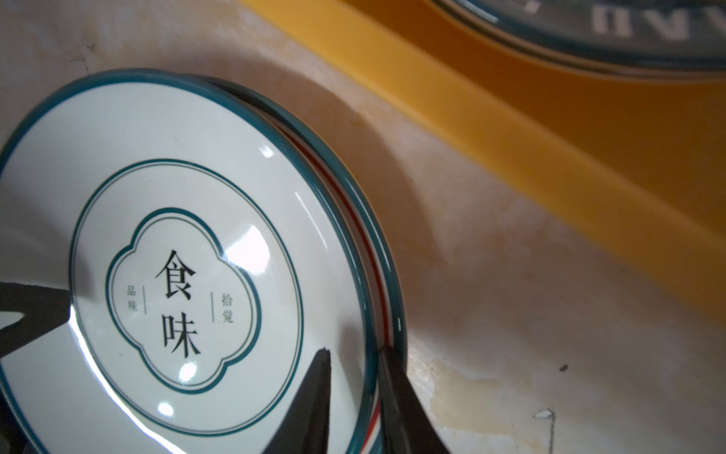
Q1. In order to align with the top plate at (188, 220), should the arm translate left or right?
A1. Left.

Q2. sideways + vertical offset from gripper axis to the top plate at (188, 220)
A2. Left 0.075 m, then up 0.033 m.

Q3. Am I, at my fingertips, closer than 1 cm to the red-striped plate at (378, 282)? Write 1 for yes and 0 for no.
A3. 0

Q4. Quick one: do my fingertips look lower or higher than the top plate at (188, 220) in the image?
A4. Lower.

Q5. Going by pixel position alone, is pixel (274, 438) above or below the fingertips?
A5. Below.

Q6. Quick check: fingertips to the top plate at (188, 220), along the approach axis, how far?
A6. About 0.044 m.

